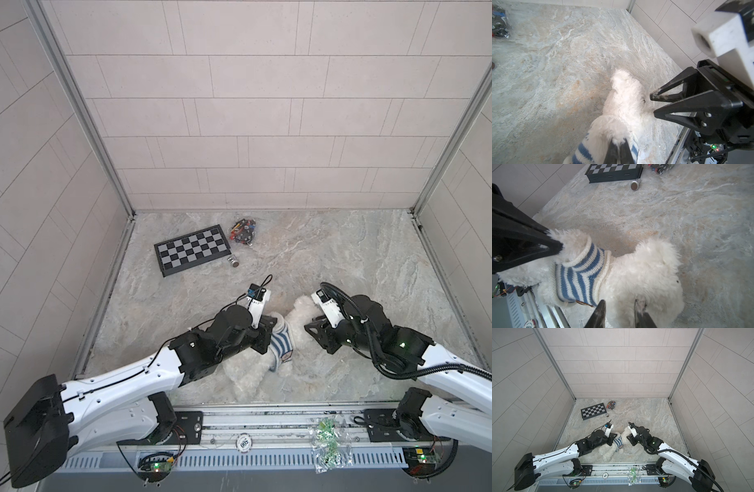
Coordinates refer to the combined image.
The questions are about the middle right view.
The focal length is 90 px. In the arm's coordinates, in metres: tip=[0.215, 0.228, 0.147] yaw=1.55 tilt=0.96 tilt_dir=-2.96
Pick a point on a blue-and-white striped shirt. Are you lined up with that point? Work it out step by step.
Blue-and-white striped shirt: pixel (579, 276)
Where the gripper would land if lowered vertically: (622, 304)
Error right in the image ≈ -0.055 m
Error up in the image ≈ 0.033 m
Image right, in the arm's axes = (cos(yaw), sin(yaw)) = (cos(1.55), sin(1.55)) = (0.021, 1.000)
Image up, in the arm's axes = (-sin(yaw), cos(yaw)) = (-1.000, 0.021)
Move = error right × image right + error up × image up = -0.055 × (0.021, 1.000) + 0.033 × (-1.000, 0.021) = (-0.034, -0.054) m
New position = tip + move = (0.215, 0.228) + (-0.034, -0.054) = (0.181, 0.174) m
Distance to move = √((-0.034)² + (-0.054)²) = 0.064 m
Lined up (within 0.02 m)? 0.064 ≥ 0.02, so no
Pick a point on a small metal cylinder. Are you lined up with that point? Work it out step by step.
Small metal cylinder: pixel (634, 186)
Where the gripper would land if lowered vertically: (622, 304)
Error right in the image ≈ 0.035 m
Error up in the image ≈ 0.347 m
Image right, in the arm's axes = (cos(yaw), sin(yaw)) = (cos(1.55), sin(1.55)) = (0.021, 1.000)
Image up, in the arm's axes = (-sin(yaw), cos(yaw)) = (-1.000, 0.021)
Move = error right × image right + error up × image up = 0.035 × (0.021, 1.000) + 0.347 × (-1.000, 0.021) = (-0.346, 0.042) m
New position = tip + move = (0.215, 0.228) + (-0.346, 0.042) = (-0.131, 0.270) m
Distance to move = √((-0.346)² + 0.042²) = 0.349 m
Lined up (within 0.02 m)? 0.349 ≥ 0.02, so no
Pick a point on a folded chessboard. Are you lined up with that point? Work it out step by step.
Folded chessboard: pixel (612, 171)
Where the gripper would land if lowered vertically: (622, 304)
Error right in the image ≈ -0.041 m
Error up in the image ≈ 0.439 m
Image right, in the arm's axes = (cos(yaw), sin(yaw)) = (cos(1.55), sin(1.55)) = (0.021, 1.000)
Image up, in the arm's axes = (-sin(yaw), cos(yaw)) = (-1.000, 0.021)
Move = error right × image right + error up × image up = -0.041 × (0.021, 1.000) + 0.439 × (-1.000, 0.021) = (-0.440, -0.032) m
New position = tip + move = (0.215, 0.228) + (-0.440, -0.032) = (-0.225, 0.196) m
Distance to move = √((-0.440)² + (-0.032)²) = 0.441 m
Lined up (within 0.02 m)? 0.441 ≥ 0.02, so no
